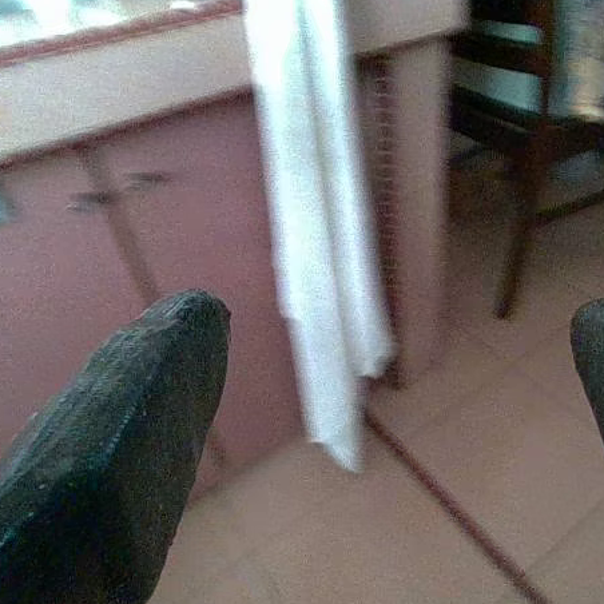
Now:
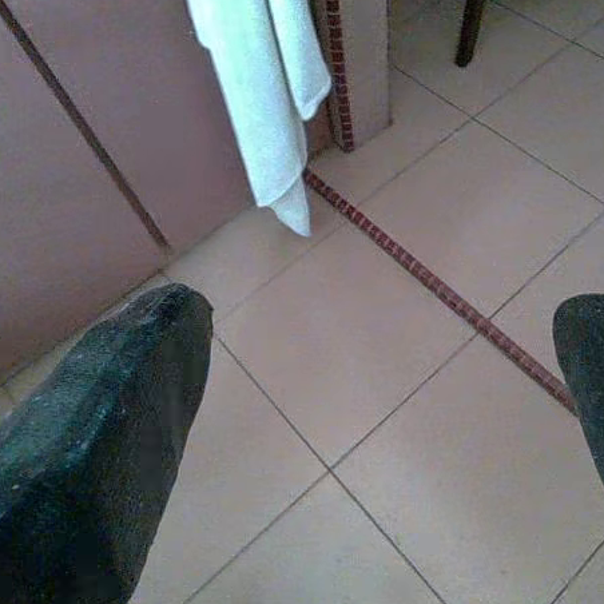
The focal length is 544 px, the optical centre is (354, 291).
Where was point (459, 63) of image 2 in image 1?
[499, 316]
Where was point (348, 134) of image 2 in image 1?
[397, 375]
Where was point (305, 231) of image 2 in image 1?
[353, 467]
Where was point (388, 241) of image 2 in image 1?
[429, 479]
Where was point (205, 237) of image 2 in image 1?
[260, 458]
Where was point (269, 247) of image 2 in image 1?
[318, 475]
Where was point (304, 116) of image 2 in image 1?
[361, 373]
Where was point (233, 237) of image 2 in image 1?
[286, 460]
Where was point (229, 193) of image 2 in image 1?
[288, 420]
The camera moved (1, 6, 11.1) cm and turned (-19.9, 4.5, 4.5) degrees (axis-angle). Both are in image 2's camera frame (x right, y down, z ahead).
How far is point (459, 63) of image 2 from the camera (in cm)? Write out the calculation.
Same point in image 1: (499, 316)
Lens distortion: small
Corrected for the turn = (499, 316) rotated by (19.9, -4.5, -4.5) degrees = (454, 113)
Shift in y = 113 - 63 = 50 px
Pixels from centre = 113 - 291 = -178 px
Depth = (focal length * move down - pixels from centre * move ahead) / shift = (544 * 6 - (-178) * 11.1) / 50 = (3264 - (-1975.8)) / 50 = 5239.8 / 50 = 104.8 cm
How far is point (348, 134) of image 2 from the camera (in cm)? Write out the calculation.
Same point in image 1: (397, 375)
Lens distortion: small
Corrected for the turn = (397, 375) rotated by (19.9, -4.5, -4.5) degrees = (353, 182)
Shift in y = 182 - 134 = 48 px
Pixels from centre = 182 - 291 = -109 px
Depth = (focal length * move down - pixels from centre * move ahead) / shift = (544 * 6 - (-109) * 11.1) / 48 = (3264 - (-1209.9)) / 48 = 4473.9 / 48 = 93.2 cm
